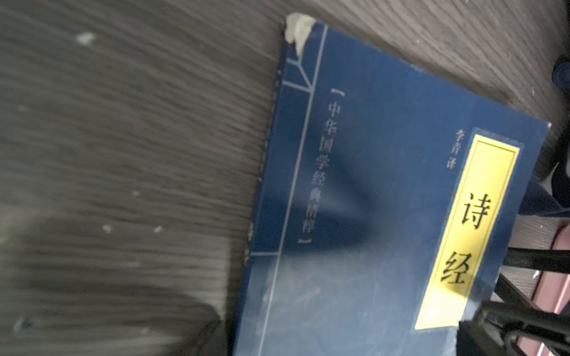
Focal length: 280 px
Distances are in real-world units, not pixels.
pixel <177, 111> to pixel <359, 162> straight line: 5.6 cm
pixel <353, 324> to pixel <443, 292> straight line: 4.8 cm
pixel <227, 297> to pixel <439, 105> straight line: 9.8 cm
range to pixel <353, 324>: 10.8 cm
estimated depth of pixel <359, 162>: 9.3 cm
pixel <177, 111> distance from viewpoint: 7.8 cm
